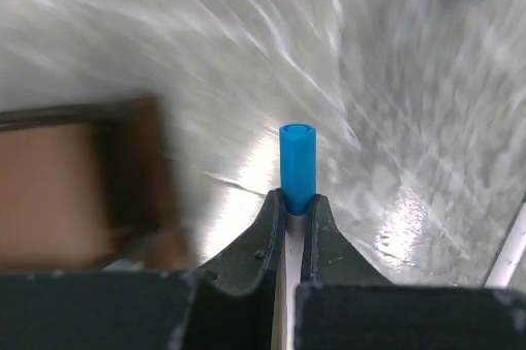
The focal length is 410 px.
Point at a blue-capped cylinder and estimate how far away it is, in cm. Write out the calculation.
Pixel: (297, 137)
Endpoints: (280, 169), (315, 169)
Size in the image = 315 − 280 = 35 px
Physical size ≈ 1.2 cm
Depth = focal length × physical size ÷ size in the image = 410 × 1.2 ÷ 35 = 14.1 cm
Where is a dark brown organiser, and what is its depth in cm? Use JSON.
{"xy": [81, 172], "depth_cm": 18.9}
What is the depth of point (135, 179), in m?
0.256
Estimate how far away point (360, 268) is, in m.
0.081
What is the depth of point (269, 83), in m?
0.267
